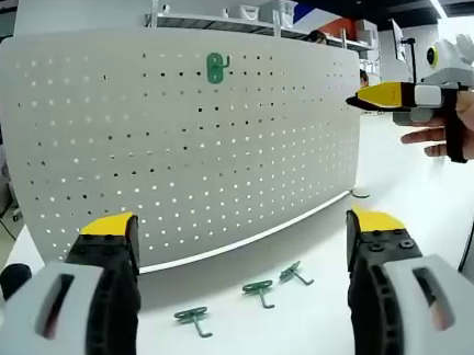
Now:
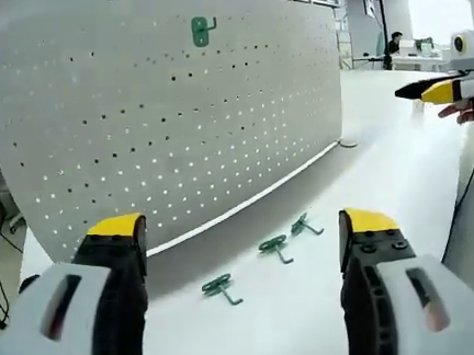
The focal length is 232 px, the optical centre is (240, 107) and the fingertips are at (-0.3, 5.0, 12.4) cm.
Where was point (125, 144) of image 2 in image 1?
[128, 166]
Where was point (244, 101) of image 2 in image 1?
[253, 141]
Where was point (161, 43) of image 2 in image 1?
[175, 76]
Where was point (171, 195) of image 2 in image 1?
[166, 222]
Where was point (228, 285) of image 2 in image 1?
[202, 318]
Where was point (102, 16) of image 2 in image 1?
[124, 44]
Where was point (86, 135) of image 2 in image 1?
[91, 152]
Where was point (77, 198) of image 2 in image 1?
[74, 207]
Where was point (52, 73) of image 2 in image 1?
[69, 89]
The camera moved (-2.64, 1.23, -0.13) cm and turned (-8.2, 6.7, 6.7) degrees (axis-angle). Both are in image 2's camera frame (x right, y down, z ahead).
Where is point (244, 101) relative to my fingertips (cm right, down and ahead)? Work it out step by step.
Same point in image 1: (253, 141)
Lens distortion: small
Corrected for the turn = (253, 141) rotated by (8.2, -6.7, -6.7) degrees = (228, 107)
Disparity in x = 228 - 244 = -16 px
Pixels from centre = 228 - 240 = -12 px
Depth = (focal length · move right - pixels from centre · move ahead) / disparity = (232 · (-2.64) - (-12) · (-0.13)) / (-16) = (-612.48 - 1.56) / (-16) = -614.04 / (-16) = 38.4 cm
Right of the camera = (x - centre x) · depth / focal length = (244 - 240) · 38.4 / 232 = 0.7 cm
Down from the camera = (y - centre y) · depth / focal length = (101 - 107) · 38.4 / 232 = -1.0 cm
Offset = (right, down, depth) - fingertips = (0.7, -1.0, 38.4) - (-0.3, 5.0, 12.4) = (1.0, -6.0, 26.0) cm
Between the fingers? no
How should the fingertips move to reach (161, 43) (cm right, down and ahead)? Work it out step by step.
Same point in image 1: (175, 76)
Lens distortion: too large to triangulate
Depth by eye ≈ 28.4 cm
Right of the camera ≈ -10.3 cm
Down from the camera ≈ -8.4 cm
Offset = (right, down, depth) - fingertips = (-10.3, -8.4, 28.4) - (-0.3, 5.0, 12.4) = (-10.0, -13.4, 16.0) cm
Between the fingers? no
